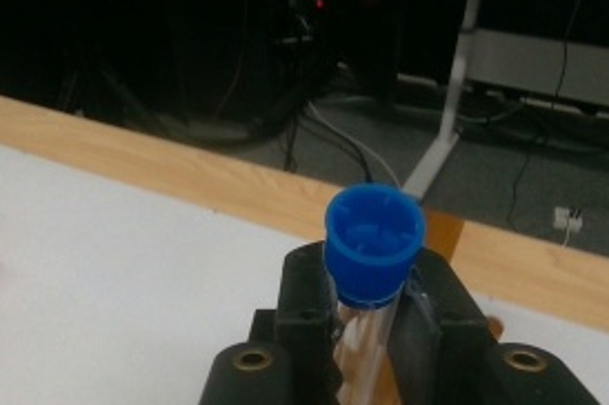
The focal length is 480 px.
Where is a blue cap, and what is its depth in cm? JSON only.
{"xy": [374, 214], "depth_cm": 7.0}
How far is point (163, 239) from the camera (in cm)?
33.6
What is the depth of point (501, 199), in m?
1.441
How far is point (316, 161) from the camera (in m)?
1.621
